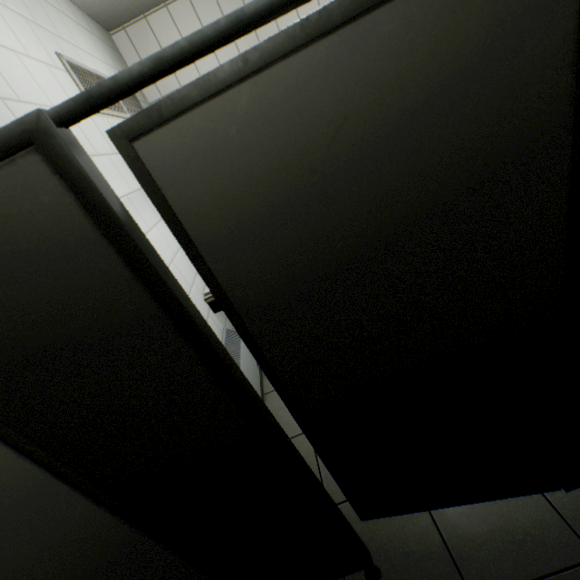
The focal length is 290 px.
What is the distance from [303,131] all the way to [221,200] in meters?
0.22

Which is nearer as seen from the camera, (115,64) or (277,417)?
(277,417)

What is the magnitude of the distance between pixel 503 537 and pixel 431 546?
306 mm

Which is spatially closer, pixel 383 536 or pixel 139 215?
pixel 383 536

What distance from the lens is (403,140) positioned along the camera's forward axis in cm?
56

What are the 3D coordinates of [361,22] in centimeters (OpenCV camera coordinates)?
(12, -44, 47)

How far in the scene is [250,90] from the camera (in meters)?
0.52

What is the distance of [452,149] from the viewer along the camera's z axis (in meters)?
0.56

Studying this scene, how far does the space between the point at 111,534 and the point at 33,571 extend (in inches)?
7.9

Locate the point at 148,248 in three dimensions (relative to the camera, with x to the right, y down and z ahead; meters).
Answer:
(-0.26, -0.08, 0.53)

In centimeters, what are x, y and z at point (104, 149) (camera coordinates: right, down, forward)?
(-117, -88, 183)

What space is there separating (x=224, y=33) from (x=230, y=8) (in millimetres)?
3811

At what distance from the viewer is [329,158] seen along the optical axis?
1.89 feet

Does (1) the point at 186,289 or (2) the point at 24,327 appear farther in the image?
(1) the point at 186,289

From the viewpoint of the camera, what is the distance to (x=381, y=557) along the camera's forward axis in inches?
54.3

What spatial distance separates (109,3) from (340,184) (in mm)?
3539

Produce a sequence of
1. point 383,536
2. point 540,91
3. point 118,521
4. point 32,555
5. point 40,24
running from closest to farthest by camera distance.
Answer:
point 540,91 → point 32,555 → point 118,521 → point 383,536 → point 40,24

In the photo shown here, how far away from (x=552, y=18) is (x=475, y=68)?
120mm

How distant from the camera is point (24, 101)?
51.0 inches

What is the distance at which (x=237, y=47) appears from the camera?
3.25m

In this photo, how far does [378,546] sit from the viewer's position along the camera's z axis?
1415mm

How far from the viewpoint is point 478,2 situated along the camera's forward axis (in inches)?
18.0

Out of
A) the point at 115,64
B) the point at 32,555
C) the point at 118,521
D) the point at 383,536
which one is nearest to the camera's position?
the point at 32,555
